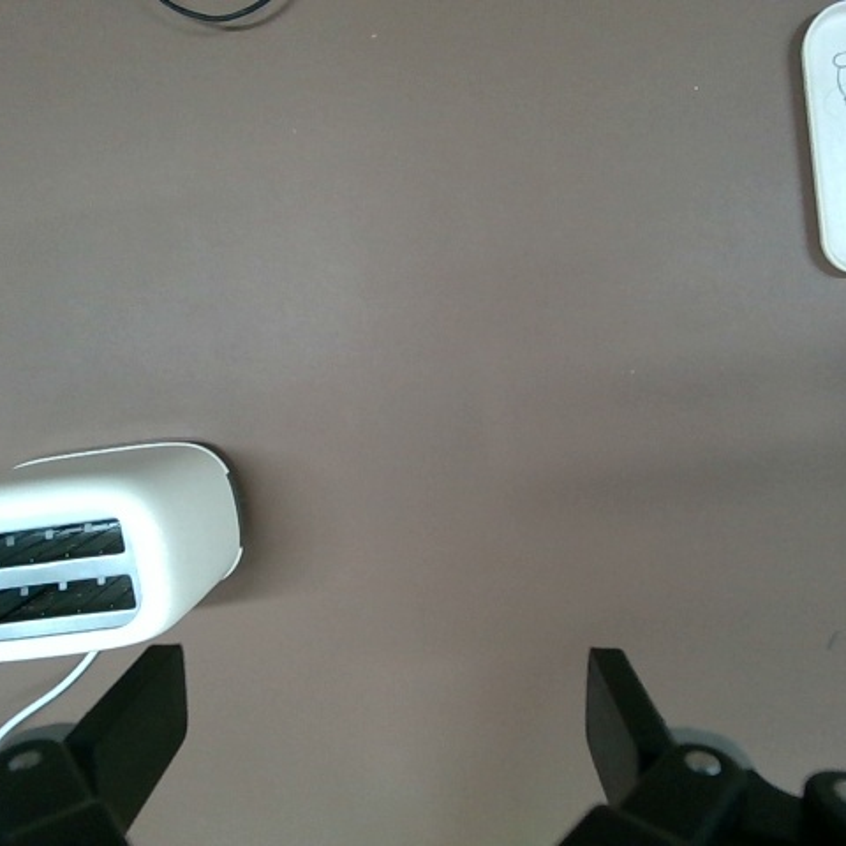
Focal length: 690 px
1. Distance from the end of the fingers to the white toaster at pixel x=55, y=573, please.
442 mm
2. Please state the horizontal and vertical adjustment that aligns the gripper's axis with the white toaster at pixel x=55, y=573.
271 mm to the left, then 76 mm down
